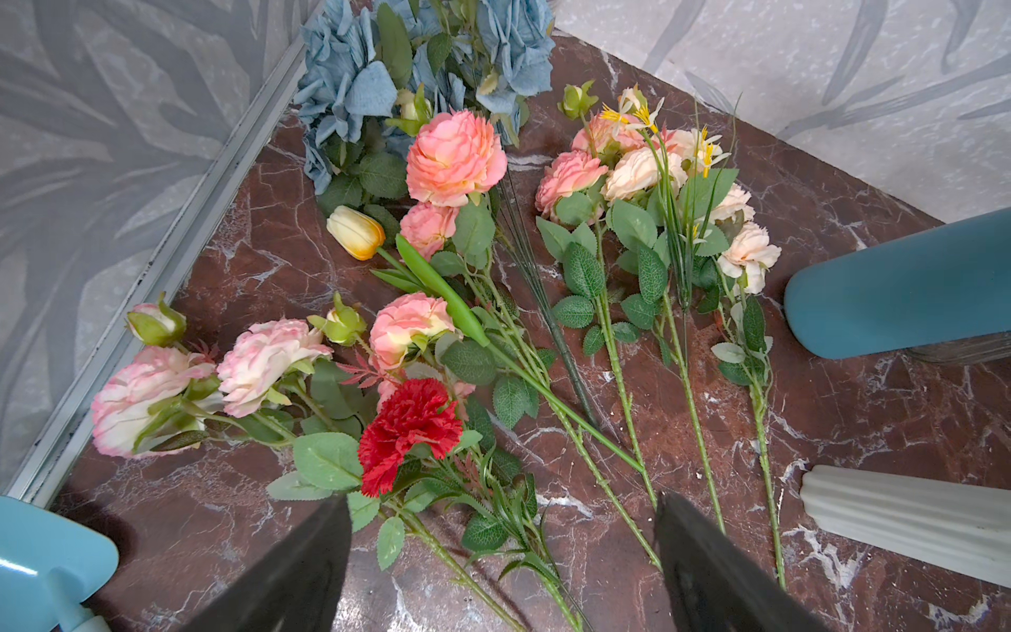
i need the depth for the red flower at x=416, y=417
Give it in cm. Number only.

21.0

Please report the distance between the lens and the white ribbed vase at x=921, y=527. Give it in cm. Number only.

26.8

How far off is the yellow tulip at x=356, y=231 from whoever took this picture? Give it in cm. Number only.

28.1

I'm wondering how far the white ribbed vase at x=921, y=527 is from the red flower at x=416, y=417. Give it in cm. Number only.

38.6

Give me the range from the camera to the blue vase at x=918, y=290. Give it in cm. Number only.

29.2

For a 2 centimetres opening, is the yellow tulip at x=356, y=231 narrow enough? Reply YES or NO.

NO.

